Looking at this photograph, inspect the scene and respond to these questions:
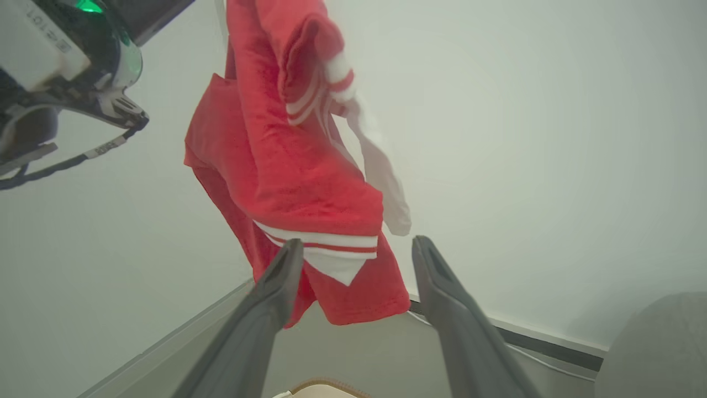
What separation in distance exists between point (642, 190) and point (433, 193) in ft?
1.21

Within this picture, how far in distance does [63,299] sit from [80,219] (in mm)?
182

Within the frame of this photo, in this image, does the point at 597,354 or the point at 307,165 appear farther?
the point at 597,354

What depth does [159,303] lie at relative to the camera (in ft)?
2.42

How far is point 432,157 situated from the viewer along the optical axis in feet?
2.04

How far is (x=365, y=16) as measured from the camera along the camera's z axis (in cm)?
58.3

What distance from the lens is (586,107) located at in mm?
444

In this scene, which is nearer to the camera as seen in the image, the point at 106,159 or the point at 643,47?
the point at 643,47

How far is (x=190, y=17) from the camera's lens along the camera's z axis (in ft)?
2.26

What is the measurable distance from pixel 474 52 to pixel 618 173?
0.33 m

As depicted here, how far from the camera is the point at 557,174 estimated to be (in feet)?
1.66

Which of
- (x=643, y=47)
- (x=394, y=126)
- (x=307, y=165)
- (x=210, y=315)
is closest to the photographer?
(x=307, y=165)

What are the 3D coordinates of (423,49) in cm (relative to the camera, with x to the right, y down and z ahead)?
(14.3, -34.9, 54.7)

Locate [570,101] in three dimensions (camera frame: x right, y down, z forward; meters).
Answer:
(0.372, -0.205, 0.453)

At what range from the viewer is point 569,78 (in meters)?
0.44

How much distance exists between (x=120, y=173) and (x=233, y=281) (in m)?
0.46

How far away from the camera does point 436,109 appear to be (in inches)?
22.80

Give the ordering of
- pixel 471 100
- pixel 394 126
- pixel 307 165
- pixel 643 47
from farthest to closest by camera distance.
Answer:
pixel 394 126
pixel 471 100
pixel 643 47
pixel 307 165

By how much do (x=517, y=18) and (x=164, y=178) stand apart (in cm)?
84.5

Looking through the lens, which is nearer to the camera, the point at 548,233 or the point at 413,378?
the point at 548,233

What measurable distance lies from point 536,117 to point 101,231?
37.33 inches

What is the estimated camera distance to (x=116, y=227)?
2.082 ft

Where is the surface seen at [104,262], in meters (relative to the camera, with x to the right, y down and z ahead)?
(-0.585, 0.098, 0.626)
